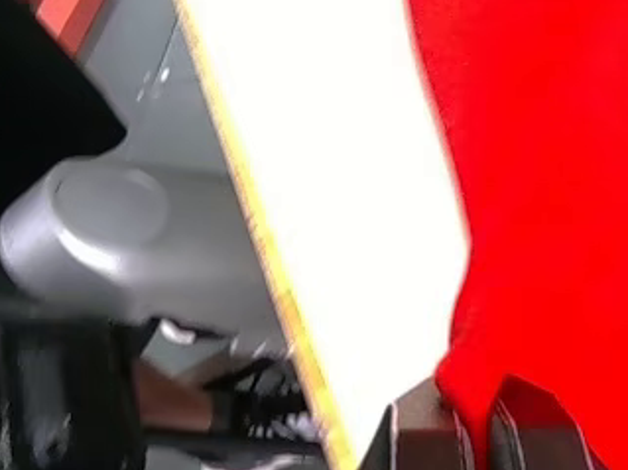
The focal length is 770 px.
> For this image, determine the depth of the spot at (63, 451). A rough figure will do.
29 centimetres
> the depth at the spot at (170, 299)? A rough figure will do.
42 centimetres
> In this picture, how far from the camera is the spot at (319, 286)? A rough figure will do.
18 centimetres
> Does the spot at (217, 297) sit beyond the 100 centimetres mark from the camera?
no
